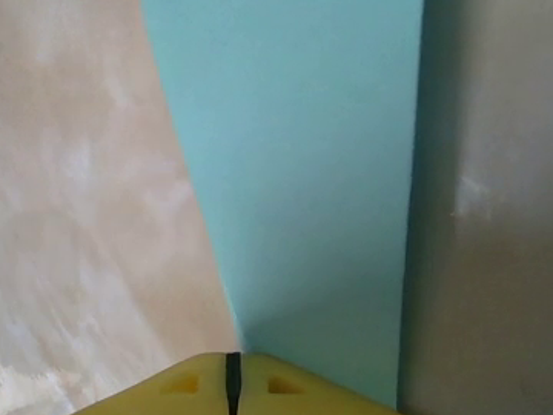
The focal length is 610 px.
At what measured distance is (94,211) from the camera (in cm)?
12.0

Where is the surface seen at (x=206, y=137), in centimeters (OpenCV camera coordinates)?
(-1.0, -1.0, 8.7)

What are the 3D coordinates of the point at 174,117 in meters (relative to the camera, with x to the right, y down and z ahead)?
(-0.016, -0.014, 0.090)

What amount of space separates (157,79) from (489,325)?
0.196 feet

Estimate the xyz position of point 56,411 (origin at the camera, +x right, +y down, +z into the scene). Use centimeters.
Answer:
(-5.9, 5.4, 16.2)

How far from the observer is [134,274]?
115 mm

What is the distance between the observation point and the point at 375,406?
76 millimetres

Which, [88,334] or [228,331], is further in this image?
[88,334]

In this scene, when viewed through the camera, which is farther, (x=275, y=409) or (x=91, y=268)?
(x=91, y=268)

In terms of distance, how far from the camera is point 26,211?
0.14 meters

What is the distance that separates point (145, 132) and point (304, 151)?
0.119 ft

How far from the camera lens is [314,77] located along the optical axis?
0.07m

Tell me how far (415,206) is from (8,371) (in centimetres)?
15.9

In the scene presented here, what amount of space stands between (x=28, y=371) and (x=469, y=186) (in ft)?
0.49

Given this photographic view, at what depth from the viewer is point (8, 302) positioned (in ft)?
0.55

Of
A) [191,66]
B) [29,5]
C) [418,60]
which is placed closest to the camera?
[418,60]

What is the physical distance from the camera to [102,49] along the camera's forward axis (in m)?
0.10

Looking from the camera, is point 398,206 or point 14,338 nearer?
point 398,206

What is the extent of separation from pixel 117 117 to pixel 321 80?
48mm

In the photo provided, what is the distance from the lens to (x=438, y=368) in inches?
2.87

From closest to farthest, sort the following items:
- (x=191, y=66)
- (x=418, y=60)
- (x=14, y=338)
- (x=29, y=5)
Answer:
(x=418, y=60) → (x=191, y=66) → (x=29, y=5) → (x=14, y=338)

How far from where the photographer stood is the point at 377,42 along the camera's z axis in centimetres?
6.4
